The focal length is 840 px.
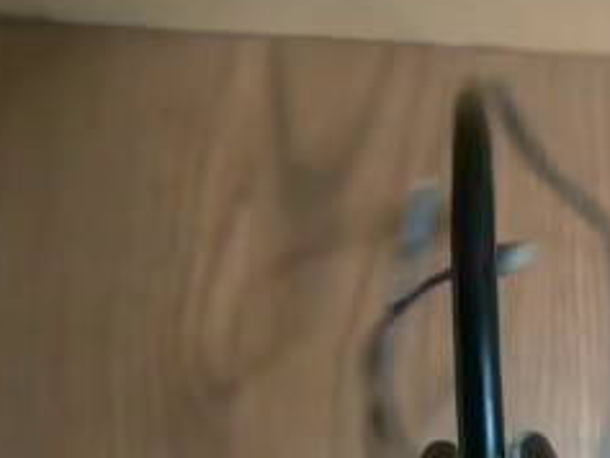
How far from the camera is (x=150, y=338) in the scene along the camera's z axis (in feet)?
1.466

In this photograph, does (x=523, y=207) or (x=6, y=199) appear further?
(x=6, y=199)

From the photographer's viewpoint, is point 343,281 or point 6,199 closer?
point 343,281

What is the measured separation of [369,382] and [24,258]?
7.41 inches

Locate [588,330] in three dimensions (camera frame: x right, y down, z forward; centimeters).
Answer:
(14.6, 5.3, 41.4)

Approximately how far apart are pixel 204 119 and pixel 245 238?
0.222ft

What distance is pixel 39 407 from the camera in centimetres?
44.9

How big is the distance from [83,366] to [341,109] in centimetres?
18.5

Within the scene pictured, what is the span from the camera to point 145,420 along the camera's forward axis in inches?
17.34

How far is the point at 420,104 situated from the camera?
445 mm

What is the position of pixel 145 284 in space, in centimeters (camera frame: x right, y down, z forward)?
(-7.8, 2.8, 45.1)

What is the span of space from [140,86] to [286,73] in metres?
0.078

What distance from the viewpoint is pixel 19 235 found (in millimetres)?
465

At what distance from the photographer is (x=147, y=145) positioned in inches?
18.23

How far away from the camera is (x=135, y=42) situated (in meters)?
0.473

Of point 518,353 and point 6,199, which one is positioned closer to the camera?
point 518,353

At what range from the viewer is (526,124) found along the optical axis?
43.5 cm

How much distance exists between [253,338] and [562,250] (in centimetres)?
16.5

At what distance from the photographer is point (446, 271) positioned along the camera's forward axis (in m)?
0.436

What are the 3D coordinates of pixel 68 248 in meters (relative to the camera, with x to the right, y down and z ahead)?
(-0.118, 0.010, 0.460)

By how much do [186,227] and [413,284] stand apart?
0.121 m
